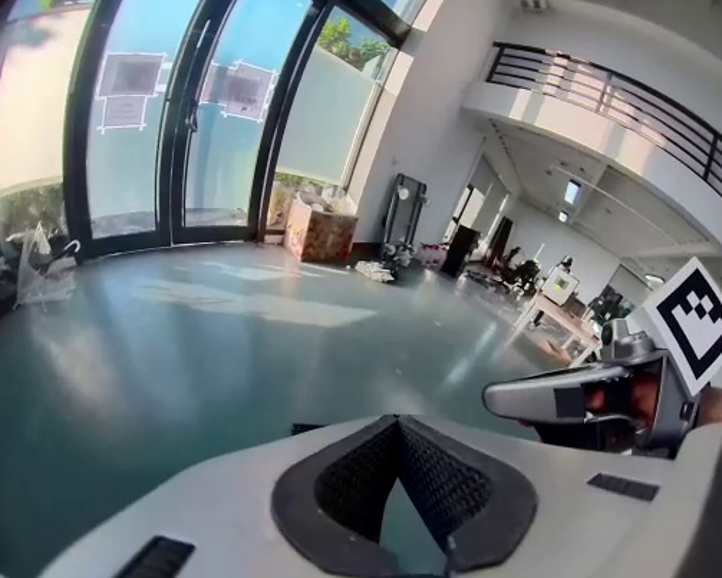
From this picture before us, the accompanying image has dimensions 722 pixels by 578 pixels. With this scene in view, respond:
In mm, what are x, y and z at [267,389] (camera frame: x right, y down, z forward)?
(-500, 510, 1042)

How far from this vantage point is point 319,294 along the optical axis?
1958 millimetres

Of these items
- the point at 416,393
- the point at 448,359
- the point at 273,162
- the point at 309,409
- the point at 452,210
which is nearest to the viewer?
the point at 309,409

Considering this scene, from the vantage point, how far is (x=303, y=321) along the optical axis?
1.589 meters

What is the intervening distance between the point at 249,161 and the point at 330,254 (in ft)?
4.447

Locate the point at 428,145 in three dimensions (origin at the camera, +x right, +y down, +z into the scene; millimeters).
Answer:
(969, -2256, 3001)

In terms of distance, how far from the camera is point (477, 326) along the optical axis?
2495 millimetres

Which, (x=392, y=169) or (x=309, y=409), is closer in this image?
(x=309, y=409)

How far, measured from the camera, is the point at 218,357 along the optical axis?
1.106 m

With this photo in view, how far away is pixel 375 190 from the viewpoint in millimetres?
2891

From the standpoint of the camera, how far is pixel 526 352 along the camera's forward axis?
2.312 metres

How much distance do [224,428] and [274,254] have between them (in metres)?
1.888

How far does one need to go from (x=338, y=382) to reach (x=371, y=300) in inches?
42.24

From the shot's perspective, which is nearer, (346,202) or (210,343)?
(210,343)

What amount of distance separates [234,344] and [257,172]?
6.058ft

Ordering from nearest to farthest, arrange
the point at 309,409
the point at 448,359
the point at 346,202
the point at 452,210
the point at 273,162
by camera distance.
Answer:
the point at 309,409 → the point at 448,359 → the point at 273,162 → the point at 346,202 → the point at 452,210

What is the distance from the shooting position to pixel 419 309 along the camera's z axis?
7.773ft

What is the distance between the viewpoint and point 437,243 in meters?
4.750

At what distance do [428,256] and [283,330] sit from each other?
138.89 inches

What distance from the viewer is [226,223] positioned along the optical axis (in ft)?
7.316

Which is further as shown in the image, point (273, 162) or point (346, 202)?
point (346, 202)

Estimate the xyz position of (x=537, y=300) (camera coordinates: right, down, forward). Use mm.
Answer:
(2732, 119, 2740)

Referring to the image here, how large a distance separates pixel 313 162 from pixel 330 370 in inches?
93.21
